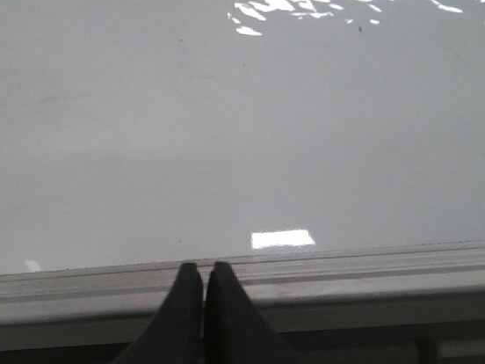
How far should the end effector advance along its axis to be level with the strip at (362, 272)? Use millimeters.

55 millimeters.

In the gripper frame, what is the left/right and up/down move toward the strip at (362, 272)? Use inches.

Right by 2.6 inches; down by 1.2 inches.

